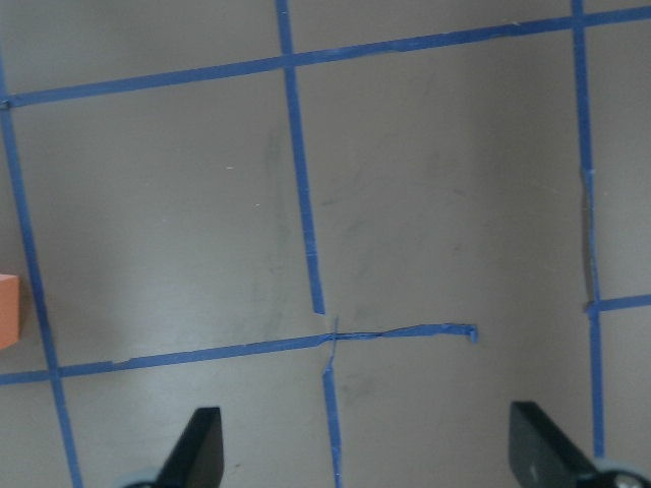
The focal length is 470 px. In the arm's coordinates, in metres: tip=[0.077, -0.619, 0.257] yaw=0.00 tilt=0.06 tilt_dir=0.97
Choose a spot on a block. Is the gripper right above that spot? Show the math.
Block: pixel (10, 330)
Where the gripper would land: (333, 297)
Gap right in the image ≈ -0.282 m
Gap up in the image ≈ -0.022 m
Image right, in the arm's axes = (cos(yaw), sin(yaw)) = (cos(0.00), sin(0.00)) = (1.000, 0.000)
Image up, in the arm's axes = (-sin(yaw), cos(yaw)) = (0.000, 1.000)
Move = gap right * image right + gap up * image up = -0.282 * (1.000, 0.000) + (-0.022) * (0.000, 1.000) = (-0.282, -0.022) m
New position = tip + move = (0.077, -0.619) + (-0.282, -0.022) = (-0.205, -0.641) m
Distance to move = sqrt((-0.282)^2 + (-0.022)^2) = 0.283 m
Lined up (within 0.02 m)? 0.283 >= 0.02, so no
